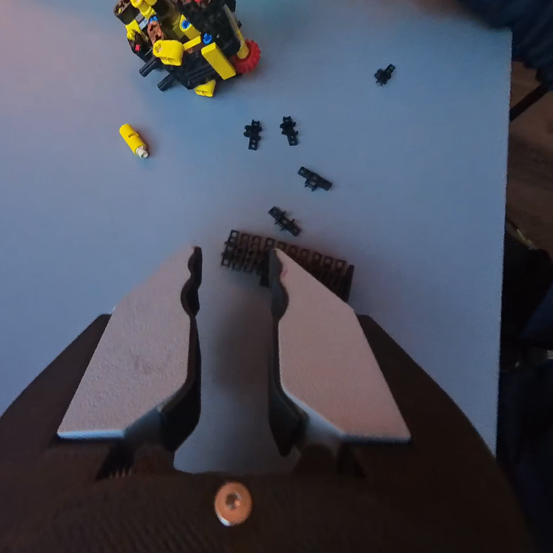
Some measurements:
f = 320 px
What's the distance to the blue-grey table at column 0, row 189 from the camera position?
approximately 14.8 centimetres

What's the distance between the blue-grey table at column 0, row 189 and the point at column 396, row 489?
approximately 20.3 centimetres

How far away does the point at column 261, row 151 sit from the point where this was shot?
approximately 19.6 centimetres

